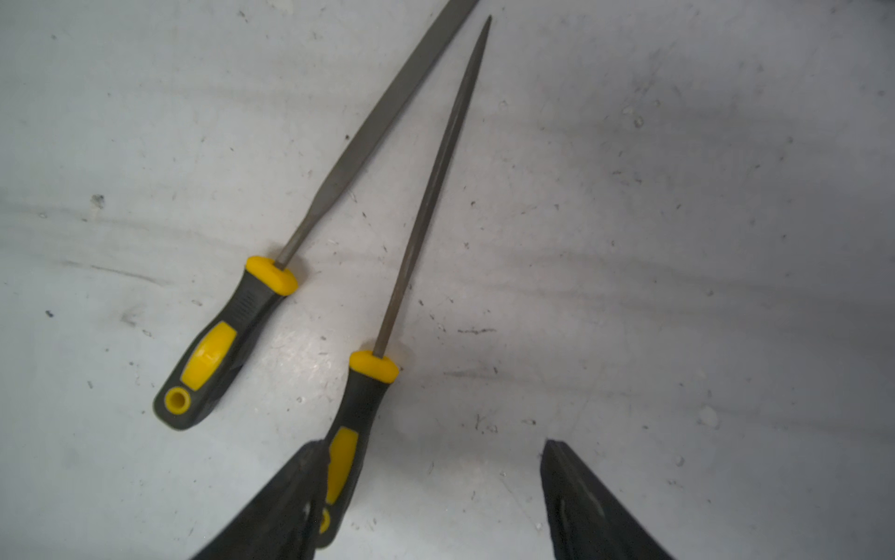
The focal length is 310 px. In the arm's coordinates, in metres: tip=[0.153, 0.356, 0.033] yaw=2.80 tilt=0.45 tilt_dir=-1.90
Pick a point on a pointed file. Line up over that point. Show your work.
Pointed file: pixel (363, 402)
Going straight down, the gripper lands at: (438, 427)
Gap right in the picture ≈ -0.025 m
Gap up in the picture ≈ 0.013 m
Picture right, in the arm's axes = (cos(yaw), sin(yaw)) = (cos(2.80), sin(2.80)) = (-0.942, 0.335)
Picture up, in the arm's axes = (-sin(yaw), cos(yaw)) = (-0.335, -0.942)
Move = gap right × picture right + gap up × picture up = -0.025 × (-0.942, 0.335) + 0.013 × (-0.335, -0.942) = (0.019, -0.021) m
Target = tip + move = (0.153, 0.356) + (0.019, -0.021) = (0.172, 0.335) m
Distance to move = √(0.019² + (-0.021)²) = 0.028 m
Lined up already (within 0.02 m)? 0.028 ≥ 0.02, so no
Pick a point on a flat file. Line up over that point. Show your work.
Flat file: pixel (217, 349)
Going straight down, the gripper lands at: (438, 427)
Gap right in the picture ≈ -0.072 m
Gap up in the picture ≈ 0.030 m
Picture right, in the arm's axes = (cos(yaw), sin(yaw)) = (cos(2.80), sin(2.80)) = (-0.942, 0.335)
Picture up, in the arm's axes = (-sin(yaw), cos(yaw)) = (-0.335, -0.942)
Move = gap right × picture right + gap up × picture up = -0.072 × (-0.942, 0.335) + 0.030 × (-0.335, -0.942) = (0.058, -0.052) m
Target = tip + move = (0.153, 0.356) + (0.058, -0.052) = (0.211, 0.304) m
Distance to move = √(0.058² + (-0.052)²) = 0.078 m
Lined up already (within 0.02 m)? 0.078 ≥ 0.02, so no
